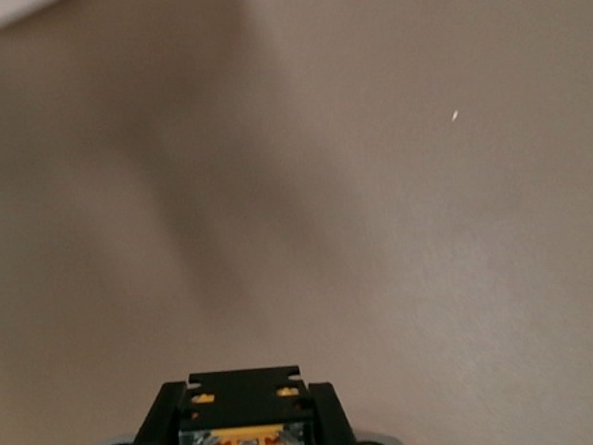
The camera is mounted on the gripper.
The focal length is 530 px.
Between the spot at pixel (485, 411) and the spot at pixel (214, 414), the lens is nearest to the spot at pixel (214, 414).
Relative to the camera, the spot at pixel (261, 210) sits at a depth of 37.0 centimetres.
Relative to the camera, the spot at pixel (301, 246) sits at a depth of 36.7 centimetres.
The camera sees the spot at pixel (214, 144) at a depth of 37.2 centimetres.
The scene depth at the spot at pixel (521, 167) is 35.1 centimetres.
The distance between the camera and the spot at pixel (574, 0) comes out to 34.6 centimetres.
